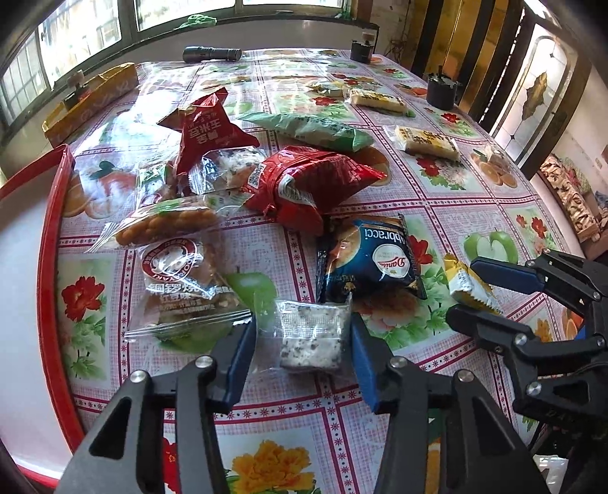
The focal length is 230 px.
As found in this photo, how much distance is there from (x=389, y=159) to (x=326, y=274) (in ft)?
0.504

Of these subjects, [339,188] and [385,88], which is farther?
[385,88]

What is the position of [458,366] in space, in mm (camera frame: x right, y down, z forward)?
(101, 71, 113)

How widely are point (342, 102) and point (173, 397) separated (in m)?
0.352

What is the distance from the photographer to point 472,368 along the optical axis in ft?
0.367

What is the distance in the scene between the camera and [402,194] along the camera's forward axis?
185 millimetres

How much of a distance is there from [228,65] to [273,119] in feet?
1.164

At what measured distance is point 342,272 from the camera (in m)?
0.127

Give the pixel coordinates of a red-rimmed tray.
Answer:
[49, 247]

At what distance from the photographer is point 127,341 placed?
111 millimetres

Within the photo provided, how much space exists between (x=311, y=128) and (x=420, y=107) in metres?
0.265

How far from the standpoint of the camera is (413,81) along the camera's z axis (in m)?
0.378

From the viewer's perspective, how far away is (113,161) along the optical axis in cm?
17.2

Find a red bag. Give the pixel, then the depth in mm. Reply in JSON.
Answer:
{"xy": [304, 186], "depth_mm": 128}

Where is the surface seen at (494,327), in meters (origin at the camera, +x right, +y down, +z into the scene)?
(0.099, 0.037, 0.086)

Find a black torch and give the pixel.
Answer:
(211, 53)

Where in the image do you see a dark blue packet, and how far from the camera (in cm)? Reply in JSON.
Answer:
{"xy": [372, 258], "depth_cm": 13.1}

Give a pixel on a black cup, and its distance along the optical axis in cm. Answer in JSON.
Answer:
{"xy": [441, 89], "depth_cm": 28.1}

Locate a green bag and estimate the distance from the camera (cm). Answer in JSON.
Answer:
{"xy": [315, 131], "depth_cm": 19.2}

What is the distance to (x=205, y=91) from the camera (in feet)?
0.915

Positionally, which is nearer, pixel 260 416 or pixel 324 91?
pixel 260 416

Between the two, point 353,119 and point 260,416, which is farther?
point 353,119

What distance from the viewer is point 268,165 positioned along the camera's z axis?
136 millimetres
